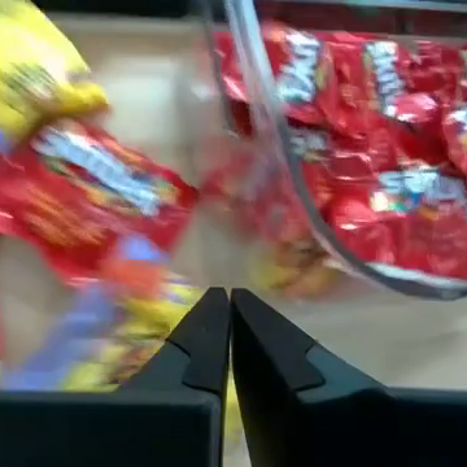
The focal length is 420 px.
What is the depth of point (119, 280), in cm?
16.4
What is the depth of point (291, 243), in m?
0.176
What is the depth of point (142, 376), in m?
0.063
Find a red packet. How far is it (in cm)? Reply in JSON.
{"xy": [96, 195], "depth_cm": 17.3}
